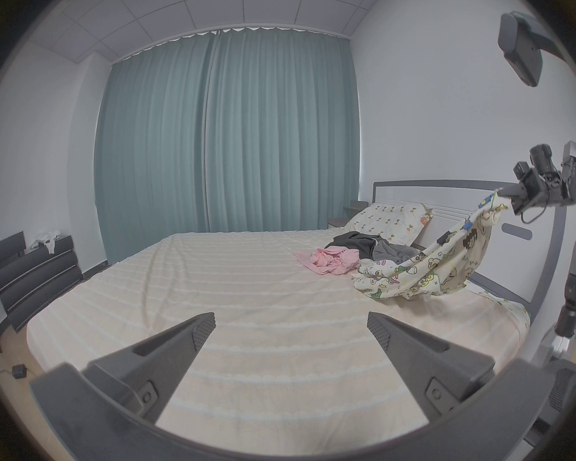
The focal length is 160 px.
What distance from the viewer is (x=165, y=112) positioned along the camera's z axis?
1.27 meters

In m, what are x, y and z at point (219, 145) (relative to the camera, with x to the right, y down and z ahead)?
(-0.678, -0.851, 1.452)

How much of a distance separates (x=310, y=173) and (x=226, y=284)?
1.42 m

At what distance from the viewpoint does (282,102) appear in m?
1.45

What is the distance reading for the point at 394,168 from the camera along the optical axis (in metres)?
1.16

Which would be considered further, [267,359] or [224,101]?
[224,101]

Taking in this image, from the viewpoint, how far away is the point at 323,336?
1.183ft

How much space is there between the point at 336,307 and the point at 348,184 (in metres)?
1.66

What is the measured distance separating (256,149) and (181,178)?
2.693ft

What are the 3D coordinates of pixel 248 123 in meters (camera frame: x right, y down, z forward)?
(-0.398, -1.082, 1.449)

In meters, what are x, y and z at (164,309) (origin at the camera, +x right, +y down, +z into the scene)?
(-0.397, 0.251, 0.416)

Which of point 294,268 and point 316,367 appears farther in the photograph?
point 294,268

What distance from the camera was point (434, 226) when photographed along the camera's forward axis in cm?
76.7

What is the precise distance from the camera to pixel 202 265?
0.77 meters

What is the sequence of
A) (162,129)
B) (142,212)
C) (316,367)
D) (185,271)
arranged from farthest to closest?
1. (142,212)
2. (162,129)
3. (185,271)
4. (316,367)

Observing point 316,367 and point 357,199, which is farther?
point 357,199

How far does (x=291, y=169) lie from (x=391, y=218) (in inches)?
42.01

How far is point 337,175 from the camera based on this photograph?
1.76 meters

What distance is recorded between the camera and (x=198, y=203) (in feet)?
5.07

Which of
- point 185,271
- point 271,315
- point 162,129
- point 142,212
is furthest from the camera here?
point 142,212

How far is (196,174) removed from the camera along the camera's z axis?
1.48 meters

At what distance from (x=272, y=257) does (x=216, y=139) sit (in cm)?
135.3

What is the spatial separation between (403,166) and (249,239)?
132.7 cm
